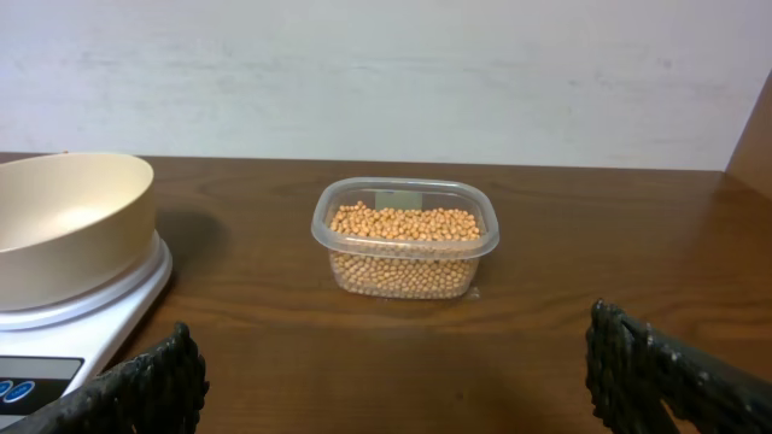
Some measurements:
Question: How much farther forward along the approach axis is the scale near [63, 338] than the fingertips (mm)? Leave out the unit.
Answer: 144

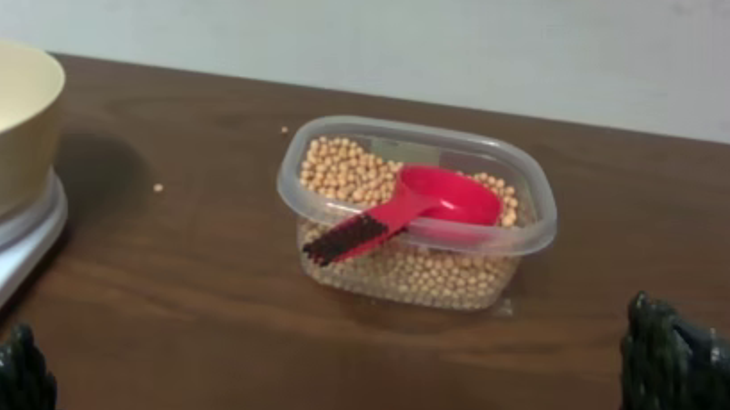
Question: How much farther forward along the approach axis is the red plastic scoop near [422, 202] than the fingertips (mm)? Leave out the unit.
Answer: 209

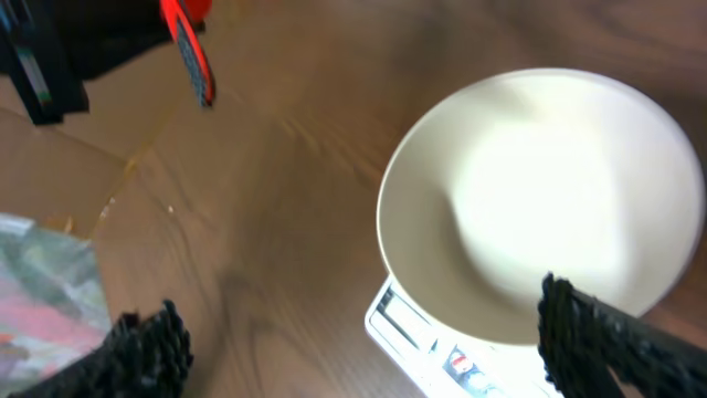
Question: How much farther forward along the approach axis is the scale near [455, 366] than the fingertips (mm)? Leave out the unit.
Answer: 119

